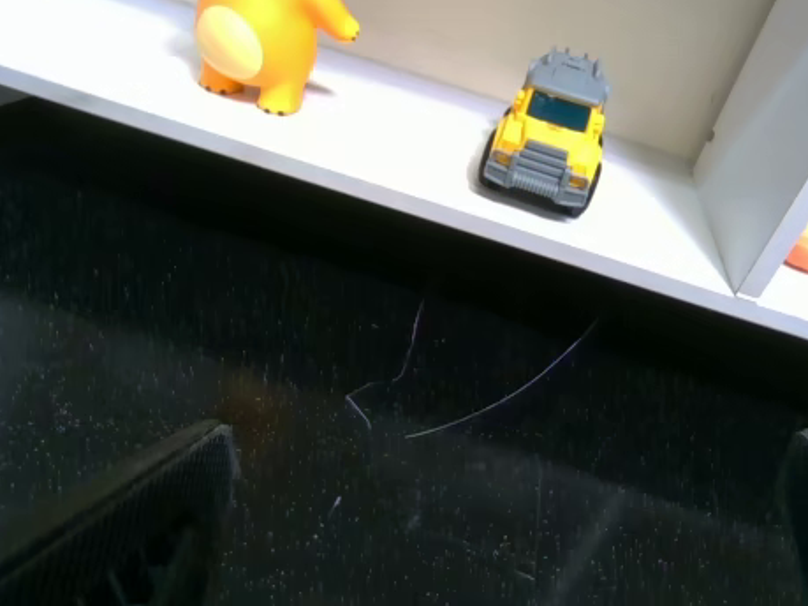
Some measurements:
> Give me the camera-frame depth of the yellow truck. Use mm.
292
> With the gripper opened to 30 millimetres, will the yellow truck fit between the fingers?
no
